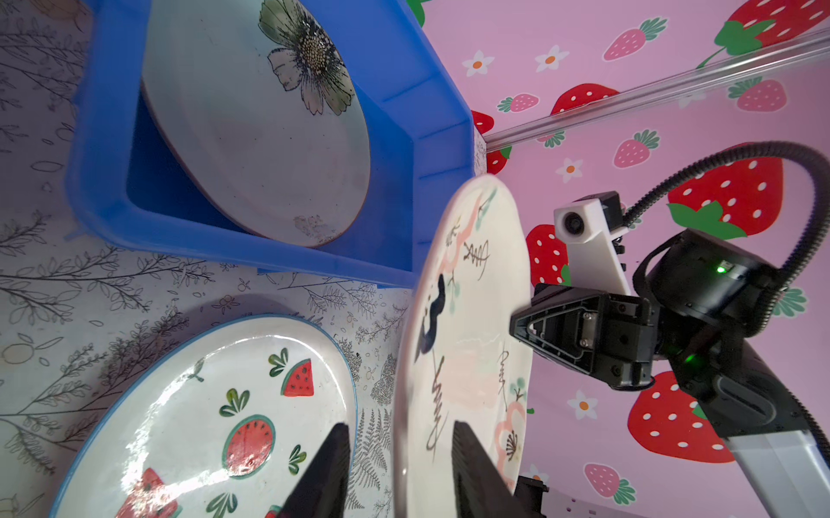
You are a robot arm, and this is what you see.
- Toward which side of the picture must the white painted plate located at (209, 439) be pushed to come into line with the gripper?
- Right
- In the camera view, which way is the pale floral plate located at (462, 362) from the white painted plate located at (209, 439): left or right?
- Right
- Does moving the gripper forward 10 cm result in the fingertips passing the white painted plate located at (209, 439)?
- Yes
